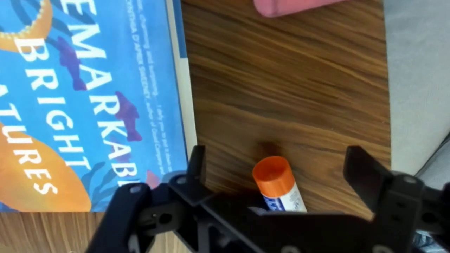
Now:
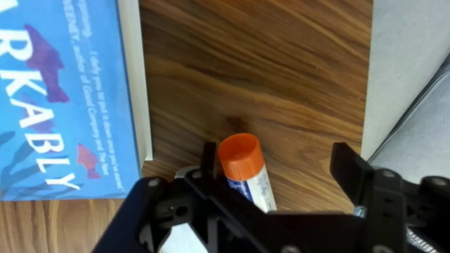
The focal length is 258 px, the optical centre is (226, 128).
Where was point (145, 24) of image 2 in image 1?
[194, 76]
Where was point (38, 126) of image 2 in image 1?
[120, 158]
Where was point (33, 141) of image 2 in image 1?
[116, 168]
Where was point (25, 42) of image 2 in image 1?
[115, 102]
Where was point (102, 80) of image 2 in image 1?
[164, 124]
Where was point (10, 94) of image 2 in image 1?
[103, 136]
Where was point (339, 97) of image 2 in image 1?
[363, 122]
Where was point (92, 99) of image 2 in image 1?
[158, 137]
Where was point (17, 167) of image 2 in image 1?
[104, 187]
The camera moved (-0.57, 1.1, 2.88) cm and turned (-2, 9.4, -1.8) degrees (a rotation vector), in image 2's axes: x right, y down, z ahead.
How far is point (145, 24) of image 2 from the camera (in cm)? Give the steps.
Same point in image 1: (194, 76)
Lens distortion: small
Without the rotation = (194, 76) rotated by (2, -9.4, 1.8) degrees = (151, 63)
Parallax in y = 63 - 24 = 39 px
Pixels from centre = 63 - 128 = -65 px
Depth = (focal length × move down - pixels from centre × move ahead) / parallax = (258 × 1.1 - (-65) × 2.88) / 39 = (283.8 - (-187.2)) / 39 = 471 / 39 = 12.1 cm
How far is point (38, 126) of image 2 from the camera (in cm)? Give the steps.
Same point in image 1: (120, 158)
Lens distortion: small
Without the rotation = (120, 158) rotated by (2, -9.4, 1.8) degrees = (66, 147)
Parallax in x = 66 - 38 = 28 px
Pixels from centre = 66 - 226 = -160 px
Depth = (focal length × move right - pixels from centre × move ahead) / parallax = (258 × (-0.57) - (-160) × 2.88) / 28 = (-147.06 - (-460.8)) / 28 = 313.74 / 28 = 11.2 cm
